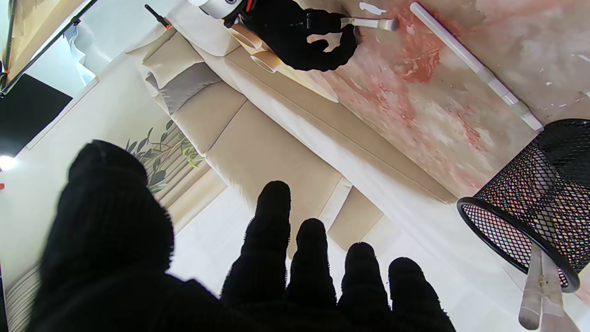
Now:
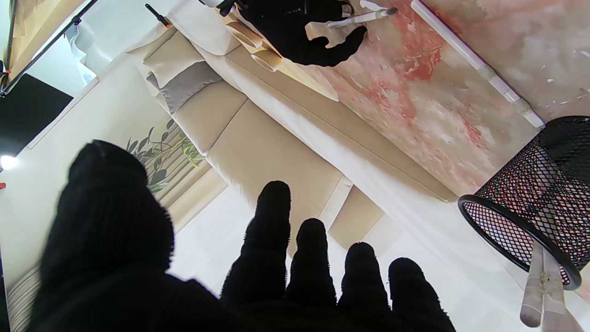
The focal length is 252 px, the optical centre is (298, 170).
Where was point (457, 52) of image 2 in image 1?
[455, 55]
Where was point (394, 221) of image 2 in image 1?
[393, 222]
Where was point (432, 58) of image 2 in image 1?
[431, 61]
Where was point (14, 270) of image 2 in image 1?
[13, 270]
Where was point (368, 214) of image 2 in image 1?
[368, 215]
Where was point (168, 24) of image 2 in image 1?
[168, 24]
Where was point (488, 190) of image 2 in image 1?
[487, 192]
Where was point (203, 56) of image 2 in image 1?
[202, 57]
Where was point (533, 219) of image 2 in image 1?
[532, 222]
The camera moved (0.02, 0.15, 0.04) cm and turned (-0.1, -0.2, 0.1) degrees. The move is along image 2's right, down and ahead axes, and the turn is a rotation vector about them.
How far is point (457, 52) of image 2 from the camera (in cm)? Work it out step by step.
Match in image 1: (455, 55)
Lens distortion: small
With the camera's turn undone = (455, 55) rotated by (0.1, 0.2, -0.1) degrees = (456, 54)
Disparity in y = 54 - 52 = 2 px, too small to triangulate
Depth by eye: about 23.2 cm
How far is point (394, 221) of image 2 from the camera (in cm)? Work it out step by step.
Match in image 1: (393, 222)
Lens distortion: small
With the camera's turn undone = (393, 222) rotated by (0.1, 0.2, -0.1) degrees = (394, 221)
Disparity in x = 394 - 394 = 0 px, too small to triangulate
Depth by eye: about 53.1 cm
